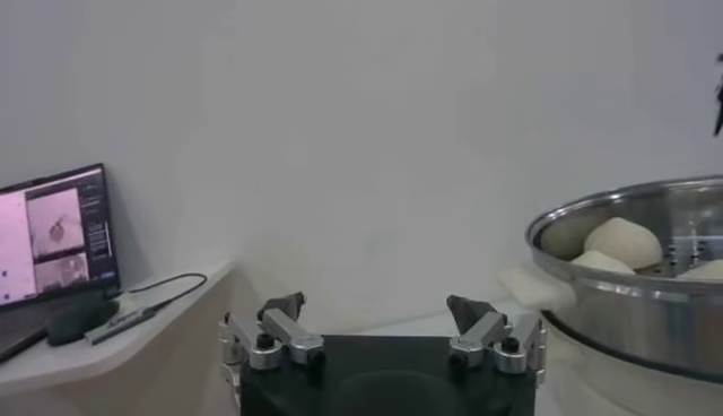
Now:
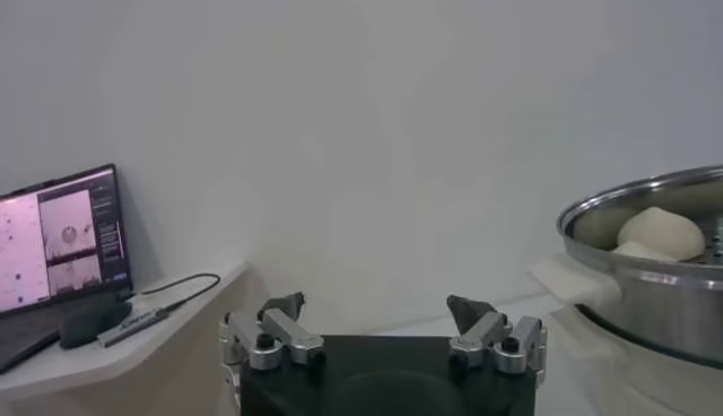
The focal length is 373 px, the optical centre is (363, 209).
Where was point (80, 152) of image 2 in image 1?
[69, 150]
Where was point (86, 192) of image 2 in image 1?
[74, 191]
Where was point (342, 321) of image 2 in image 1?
[326, 320]
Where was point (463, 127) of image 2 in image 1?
[446, 134]
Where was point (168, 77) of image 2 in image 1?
[158, 79]
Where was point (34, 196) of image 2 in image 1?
[21, 193]
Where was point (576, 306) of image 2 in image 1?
[541, 312]
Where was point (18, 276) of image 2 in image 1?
[4, 273]
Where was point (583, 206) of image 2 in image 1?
[551, 216]
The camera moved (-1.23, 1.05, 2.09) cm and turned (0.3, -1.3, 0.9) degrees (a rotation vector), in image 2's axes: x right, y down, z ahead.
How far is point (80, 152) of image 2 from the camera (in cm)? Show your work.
Match in image 1: (69, 150)
Lens distortion: small
Without the rotation = (69, 150) rotated by (-0.3, 1.3, -0.9) degrees = (82, 157)
Parallax in y = 157 - 152 = 5 px, too small to triangulate
Depth ≈ 75.2 cm
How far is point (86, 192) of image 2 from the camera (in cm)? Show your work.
Match in image 1: (74, 191)
Lens distortion: small
Without the rotation = (74, 191) rotated by (-0.3, 1.3, -0.9) degrees = (87, 198)
Parallax in y = 198 - 192 = 6 px, too small to triangulate
Depth ≈ 73.4 cm
